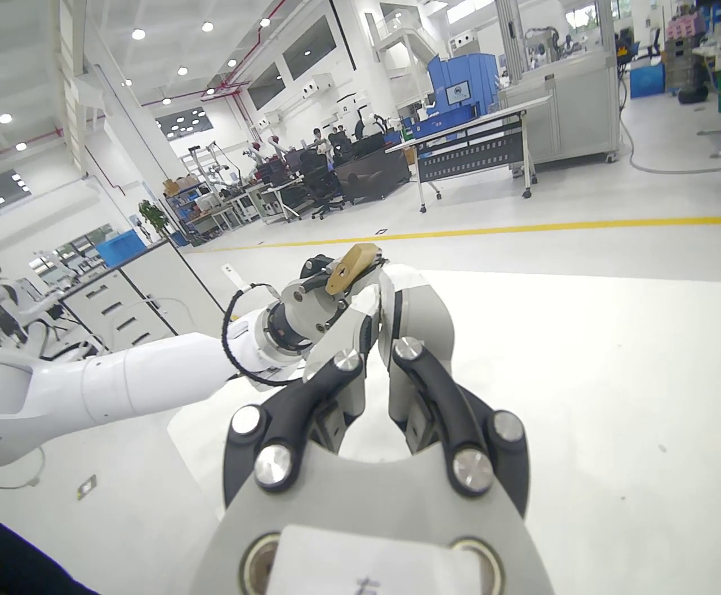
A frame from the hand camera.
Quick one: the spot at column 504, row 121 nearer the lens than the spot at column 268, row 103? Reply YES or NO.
YES
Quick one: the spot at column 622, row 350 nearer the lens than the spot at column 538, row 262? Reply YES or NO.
YES
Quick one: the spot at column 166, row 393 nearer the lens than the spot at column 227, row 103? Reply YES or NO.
YES
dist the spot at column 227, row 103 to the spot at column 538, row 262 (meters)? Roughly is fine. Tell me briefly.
Somewhere around 7.1 m.
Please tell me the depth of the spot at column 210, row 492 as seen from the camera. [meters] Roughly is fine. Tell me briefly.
Close to 0.4 m.
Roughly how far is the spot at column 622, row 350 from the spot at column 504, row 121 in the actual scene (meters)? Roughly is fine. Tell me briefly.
Roughly 2.6 m in a straight line.
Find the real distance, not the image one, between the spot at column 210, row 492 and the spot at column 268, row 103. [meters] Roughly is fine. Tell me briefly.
About 7.3 m apart.
